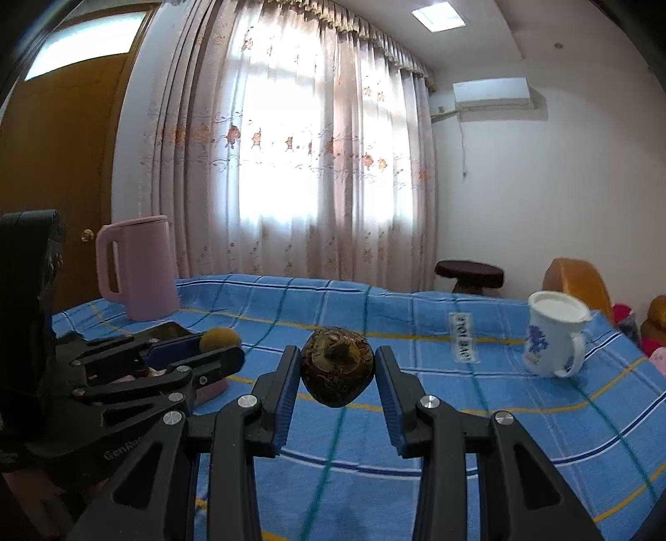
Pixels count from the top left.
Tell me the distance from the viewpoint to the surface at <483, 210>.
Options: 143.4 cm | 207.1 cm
207.1 cm
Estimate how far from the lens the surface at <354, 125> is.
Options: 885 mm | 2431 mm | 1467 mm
1467 mm
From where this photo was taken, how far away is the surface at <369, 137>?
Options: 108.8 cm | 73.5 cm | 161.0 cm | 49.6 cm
161.0 cm
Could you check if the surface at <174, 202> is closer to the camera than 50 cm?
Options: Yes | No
No
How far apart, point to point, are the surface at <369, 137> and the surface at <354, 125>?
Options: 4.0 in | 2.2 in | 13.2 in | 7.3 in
7.3 in
